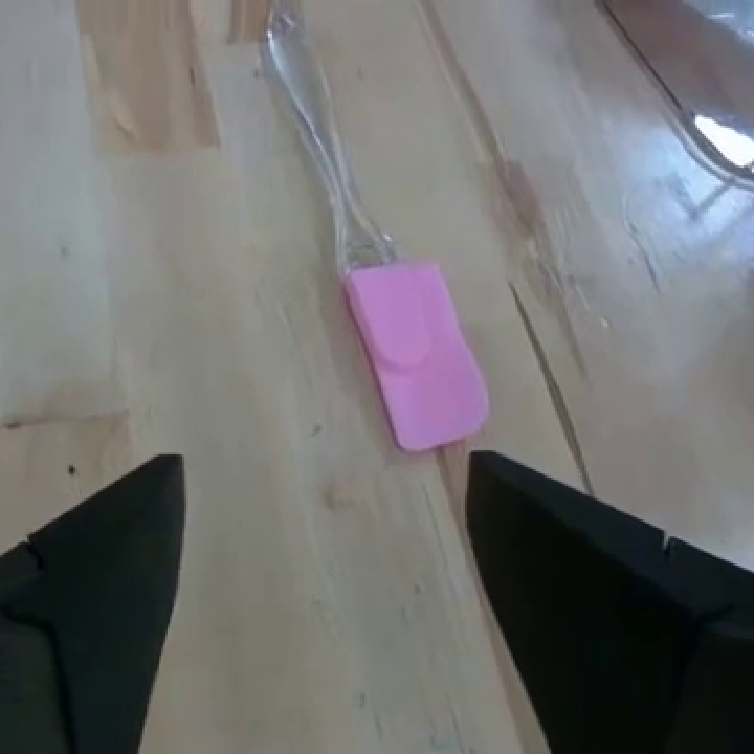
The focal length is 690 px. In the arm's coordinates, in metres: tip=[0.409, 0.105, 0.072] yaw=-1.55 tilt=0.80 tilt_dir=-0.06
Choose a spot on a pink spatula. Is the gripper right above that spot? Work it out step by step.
Pink spatula: pixel (432, 384)
Going straight down, the gripper lands at: (294, 573)
Gap right in the picture: about 0.043 m
Gap up in the picture: about 0.056 m
Picture right, in the arm's axes = (cos(yaw), sin(yaw)) = (cos(-1.55), sin(-1.55)) = (0.021, -1.000)
Picture up, in the arm's axes = (-sin(yaw), cos(yaw)) = (1.000, 0.021)
Move = gap right * picture right + gap up * picture up = 0.043 * (0.021, -1.000) + 0.056 * (1.000, 0.021) = (0.057, -0.042) m
Goal = tip + move = (0.409, 0.105) + (0.057, -0.042) = (0.466, 0.063) m
Distance to move = sqrt(0.057^2 + (-0.042)^2) = 0.071 m
Lined up (within 0.02 m)? 0.071 >= 0.02, so no
